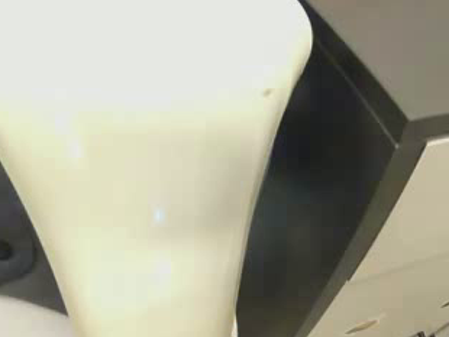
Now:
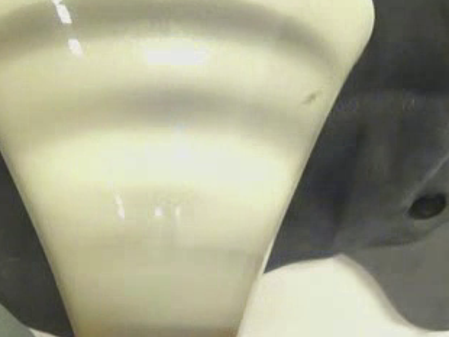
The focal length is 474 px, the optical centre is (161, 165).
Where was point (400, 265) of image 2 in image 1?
[6, 283]
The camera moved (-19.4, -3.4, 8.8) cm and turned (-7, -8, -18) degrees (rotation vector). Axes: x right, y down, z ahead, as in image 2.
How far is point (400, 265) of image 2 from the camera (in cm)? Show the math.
Match in image 1: (6, 283)
Lens distortion: too large to triangulate
Depth ~ 21.1 cm
